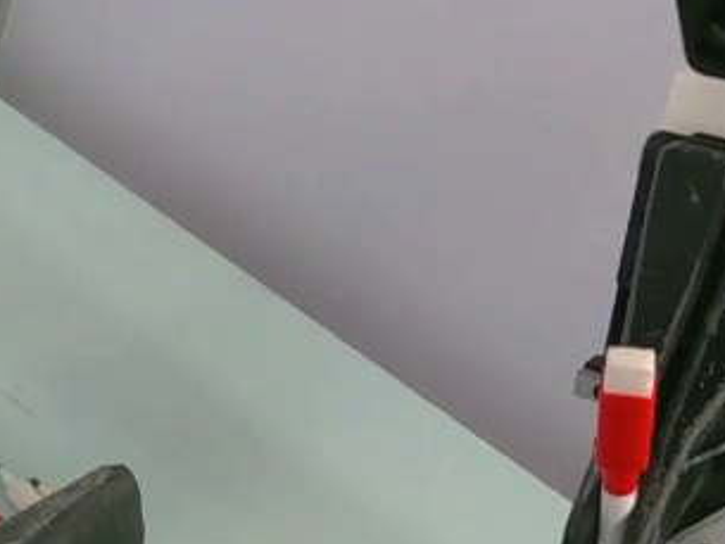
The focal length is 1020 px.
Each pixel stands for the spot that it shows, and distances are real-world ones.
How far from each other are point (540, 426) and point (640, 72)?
0.914 ft

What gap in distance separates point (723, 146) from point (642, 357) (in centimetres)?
9.1

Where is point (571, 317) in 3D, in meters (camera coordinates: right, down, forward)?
(0.157, 0.034, 0.750)

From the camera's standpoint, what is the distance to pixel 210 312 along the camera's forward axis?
0.74 m

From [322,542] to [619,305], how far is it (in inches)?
13.96

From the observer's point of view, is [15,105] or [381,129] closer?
[381,129]

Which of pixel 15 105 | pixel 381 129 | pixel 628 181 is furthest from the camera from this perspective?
pixel 15 105

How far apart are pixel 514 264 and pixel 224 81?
0.27 m

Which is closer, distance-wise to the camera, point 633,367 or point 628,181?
point 633,367

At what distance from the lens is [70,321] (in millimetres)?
671

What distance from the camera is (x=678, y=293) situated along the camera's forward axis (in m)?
0.28

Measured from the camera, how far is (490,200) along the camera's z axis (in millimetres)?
752

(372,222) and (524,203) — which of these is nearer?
(524,203)

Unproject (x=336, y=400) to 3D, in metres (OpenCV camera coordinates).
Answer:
(-0.017, 0.091, 0.723)

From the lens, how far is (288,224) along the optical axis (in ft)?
2.73

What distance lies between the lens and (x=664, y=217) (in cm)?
28.8

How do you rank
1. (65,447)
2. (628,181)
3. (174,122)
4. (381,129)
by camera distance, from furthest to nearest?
(174,122), (381,129), (628,181), (65,447)

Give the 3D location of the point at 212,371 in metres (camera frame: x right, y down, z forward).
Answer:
(-0.097, 0.067, 0.689)

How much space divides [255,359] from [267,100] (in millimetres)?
210

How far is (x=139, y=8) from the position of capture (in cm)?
83.5

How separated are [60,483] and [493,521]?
0.937 ft

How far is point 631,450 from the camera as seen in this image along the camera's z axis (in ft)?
0.79

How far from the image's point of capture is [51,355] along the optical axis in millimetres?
639
